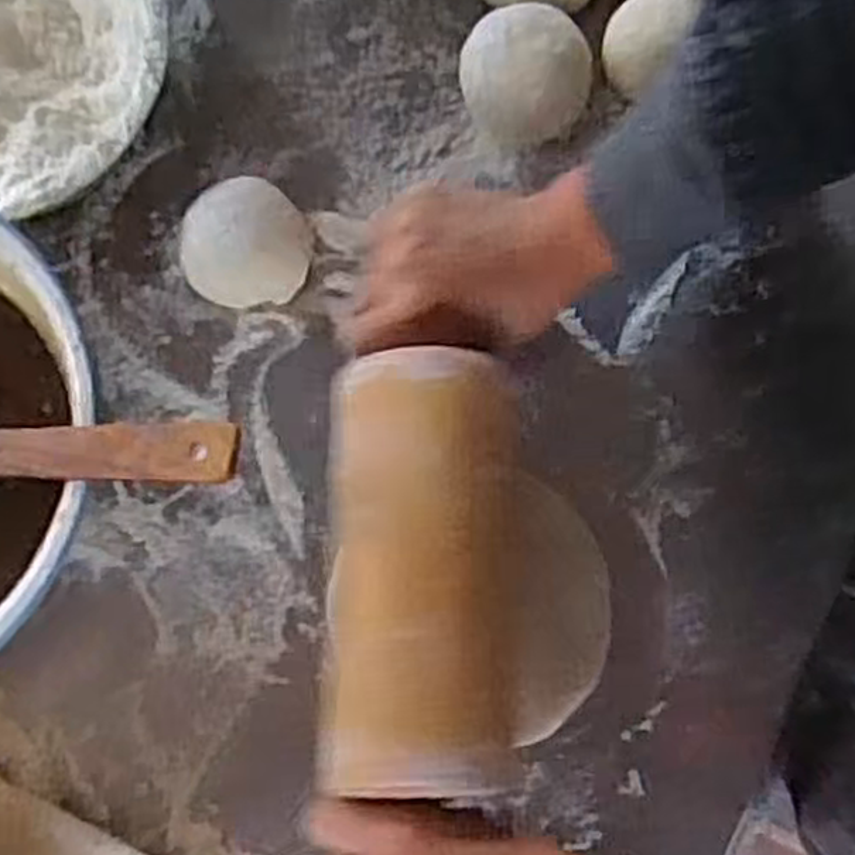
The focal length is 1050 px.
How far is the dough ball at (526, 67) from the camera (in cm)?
54.9
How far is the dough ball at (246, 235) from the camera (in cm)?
52.9
